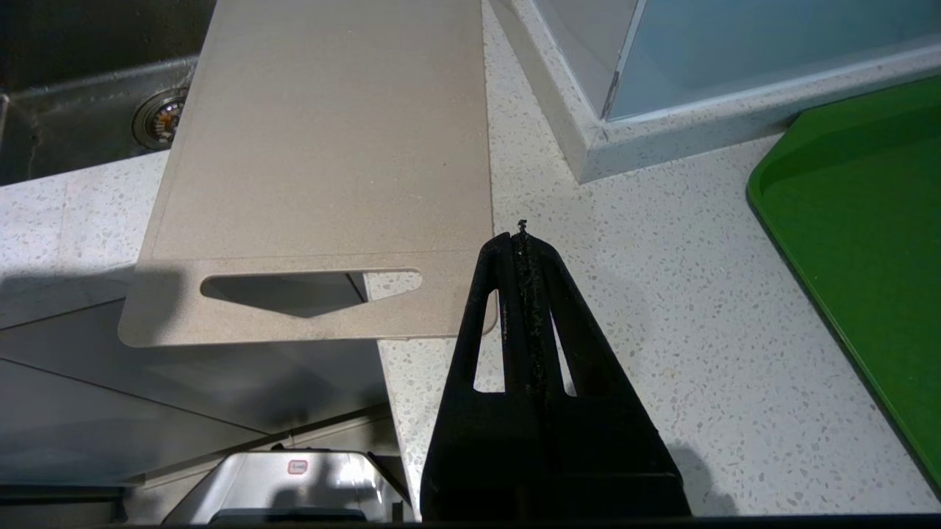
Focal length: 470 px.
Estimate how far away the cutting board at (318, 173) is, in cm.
38.0
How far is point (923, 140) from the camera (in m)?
0.390
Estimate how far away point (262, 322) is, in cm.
30.9
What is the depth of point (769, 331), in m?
0.321
